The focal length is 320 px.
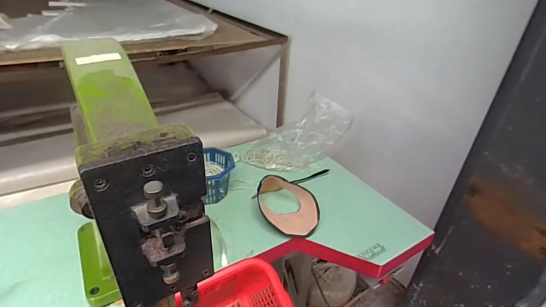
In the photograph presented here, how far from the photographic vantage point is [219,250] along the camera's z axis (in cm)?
57.1

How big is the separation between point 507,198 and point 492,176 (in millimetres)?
50

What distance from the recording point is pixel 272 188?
2.316 feet

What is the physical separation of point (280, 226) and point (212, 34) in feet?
3.37

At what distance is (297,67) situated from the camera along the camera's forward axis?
1.55 meters

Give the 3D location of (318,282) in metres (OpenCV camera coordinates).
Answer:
(0.159, 0.454, 1.113)

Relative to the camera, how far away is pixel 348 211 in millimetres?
664

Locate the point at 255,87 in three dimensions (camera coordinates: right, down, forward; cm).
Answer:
(-9.8, -37.7, 181.7)

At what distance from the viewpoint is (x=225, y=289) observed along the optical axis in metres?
0.63

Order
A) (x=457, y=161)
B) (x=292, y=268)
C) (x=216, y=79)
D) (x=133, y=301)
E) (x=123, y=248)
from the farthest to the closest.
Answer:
(x=216, y=79) → (x=292, y=268) → (x=457, y=161) → (x=133, y=301) → (x=123, y=248)

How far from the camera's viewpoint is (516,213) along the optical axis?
0.63 m

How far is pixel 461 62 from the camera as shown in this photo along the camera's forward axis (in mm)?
761

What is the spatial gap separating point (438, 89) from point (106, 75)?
808 mm

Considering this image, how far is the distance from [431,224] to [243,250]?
19.74 inches

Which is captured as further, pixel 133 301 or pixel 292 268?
pixel 292 268

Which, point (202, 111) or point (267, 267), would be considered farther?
point (202, 111)

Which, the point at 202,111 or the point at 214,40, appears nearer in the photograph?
the point at 214,40

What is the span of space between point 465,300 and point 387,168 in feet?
1.48

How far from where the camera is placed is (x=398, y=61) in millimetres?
1041

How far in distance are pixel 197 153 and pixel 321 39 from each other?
1275mm

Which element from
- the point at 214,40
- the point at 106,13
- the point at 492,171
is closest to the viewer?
the point at 492,171

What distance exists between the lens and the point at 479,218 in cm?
70.5

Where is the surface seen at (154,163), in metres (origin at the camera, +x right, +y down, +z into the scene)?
(-0.078, 0.006, 0.208)
